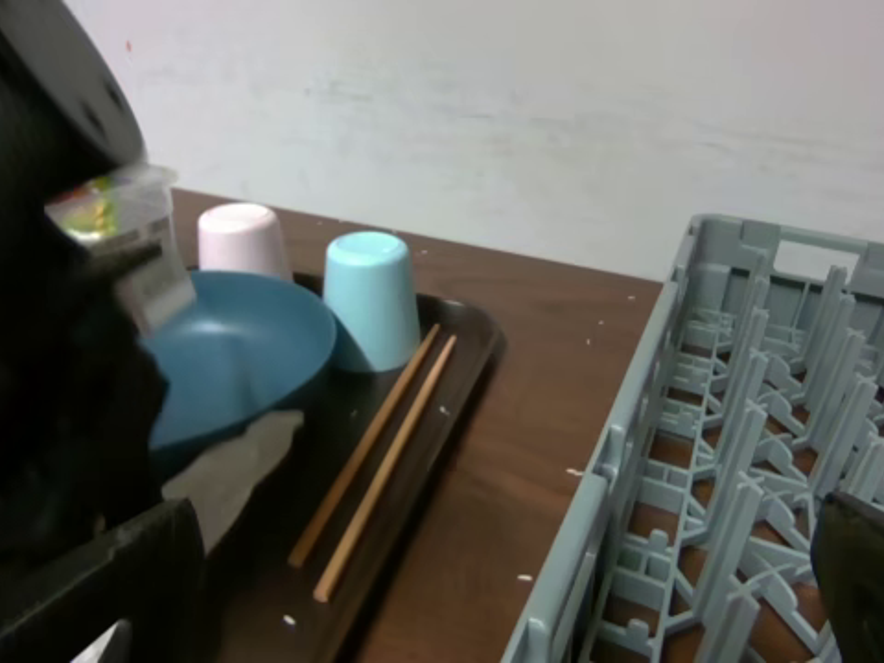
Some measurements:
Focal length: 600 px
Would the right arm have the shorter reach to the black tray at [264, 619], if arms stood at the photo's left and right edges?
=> no
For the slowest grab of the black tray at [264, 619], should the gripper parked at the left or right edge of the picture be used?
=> right
